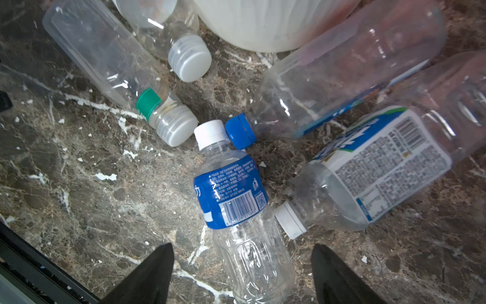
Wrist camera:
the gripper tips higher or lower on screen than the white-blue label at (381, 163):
Lower.
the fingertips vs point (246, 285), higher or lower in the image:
Higher.
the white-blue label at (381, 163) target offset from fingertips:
0.106 m to the right, then 0.027 m up, then 0.048 m forward.
